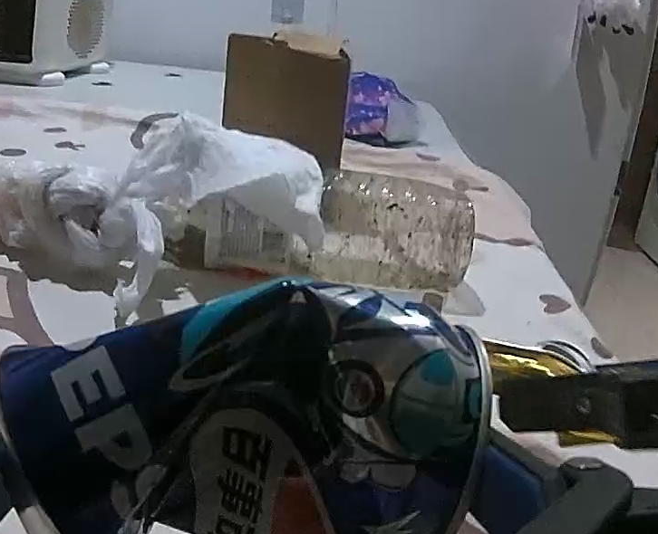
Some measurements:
So how far away from us is pixel (x=570, y=135) in this picture?
A) 638 mm
B) 1217 mm
C) 335 mm
D) 176 mm
Answer:
B)
So how far away from us is pixel (x=140, y=341) in this picture?
A) 115 mm
B) 221 mm
Answer:
A)
So how far away from us is pixel (x=576, y=203) in this picture?
A) 1270 mm
B) 554 mm
C) 839 mm
Answer:
A)
So how far away from us is pixel (x=363, y=201) in this picture?
A) 1960 mm
B) 395 mm
C) 1149 mm
D) 673 mm
Answer:
B)
So how far away from us is pixel (x=522, y=59) in this picture?
A) 245 mm
B) 412 mm
C) 693 mm
D) 1165 mm
Answer:
D)
